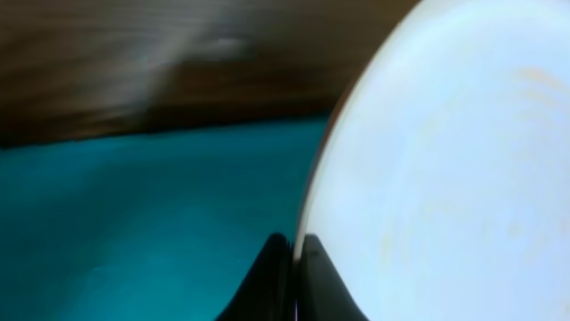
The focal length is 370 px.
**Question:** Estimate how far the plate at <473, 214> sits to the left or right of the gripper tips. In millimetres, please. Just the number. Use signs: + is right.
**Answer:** +52

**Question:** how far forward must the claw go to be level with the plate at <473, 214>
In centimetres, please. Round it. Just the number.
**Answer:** 1

